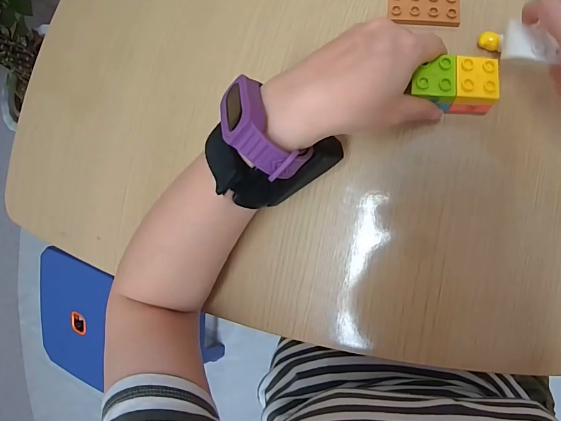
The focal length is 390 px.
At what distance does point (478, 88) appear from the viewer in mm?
234

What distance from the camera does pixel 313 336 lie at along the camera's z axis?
1.023 feet

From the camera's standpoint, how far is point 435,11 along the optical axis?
277mm

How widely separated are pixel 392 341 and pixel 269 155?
186 millimetres

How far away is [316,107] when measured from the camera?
0.681 feet

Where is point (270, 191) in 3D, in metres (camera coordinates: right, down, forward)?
(-0.006, -0.012, 0.238)

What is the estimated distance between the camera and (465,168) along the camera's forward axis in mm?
279

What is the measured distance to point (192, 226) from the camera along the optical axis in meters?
0.250

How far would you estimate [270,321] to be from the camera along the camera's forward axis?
321mm

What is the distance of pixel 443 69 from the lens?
0.789 ft

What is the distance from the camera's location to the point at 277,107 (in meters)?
0.210

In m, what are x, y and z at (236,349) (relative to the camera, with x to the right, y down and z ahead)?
(-0.156, 0.413, 1.134)

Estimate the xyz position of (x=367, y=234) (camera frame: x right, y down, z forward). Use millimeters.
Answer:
(68, 19, 299)
